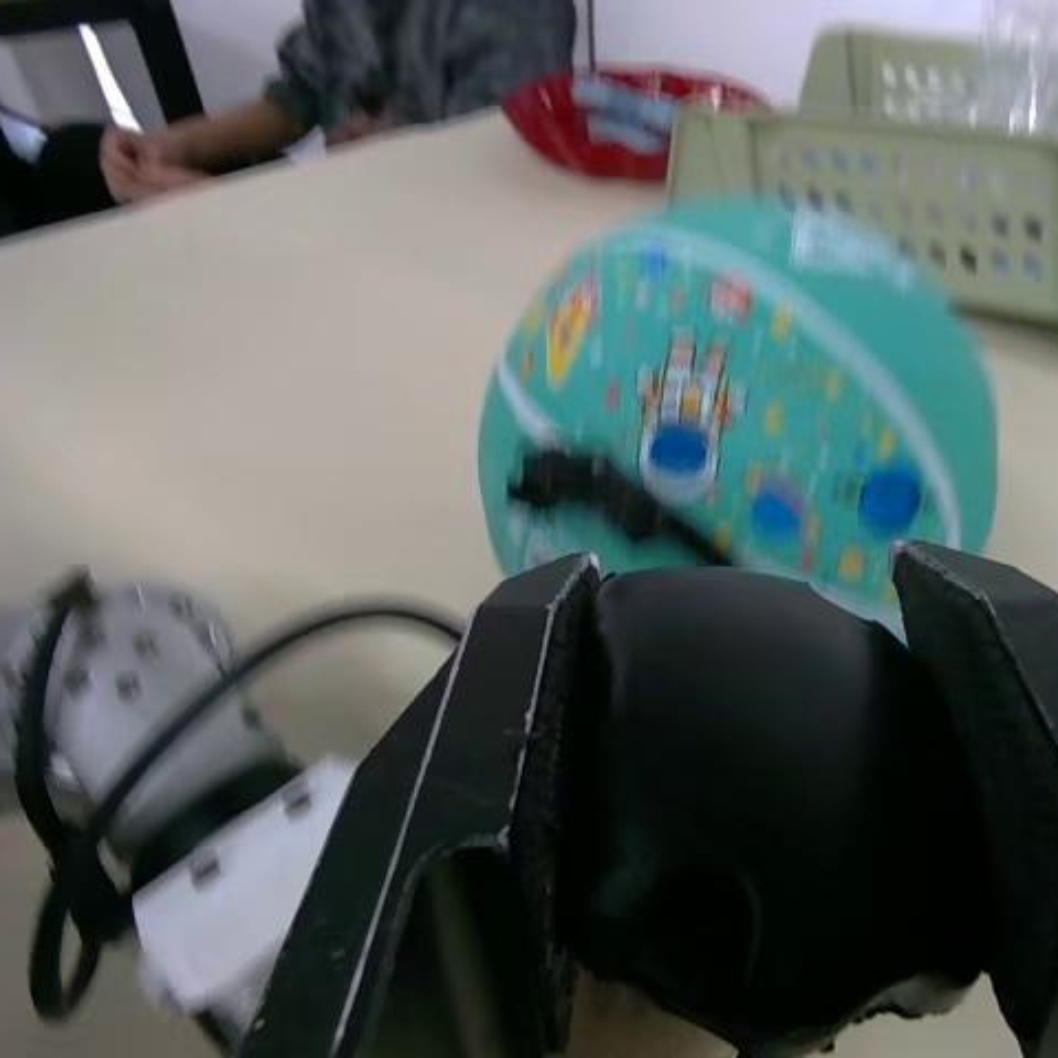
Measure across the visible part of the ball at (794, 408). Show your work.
Physical size ~ 15.4 cm
Edge pixels: (495, 370), (996, 435)
Size in the image = sqrt((996 - 495)**2 + (435 - 370)**2) = 505 px
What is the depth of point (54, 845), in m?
0.22
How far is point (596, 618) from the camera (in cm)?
8.4
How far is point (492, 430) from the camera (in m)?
0.27
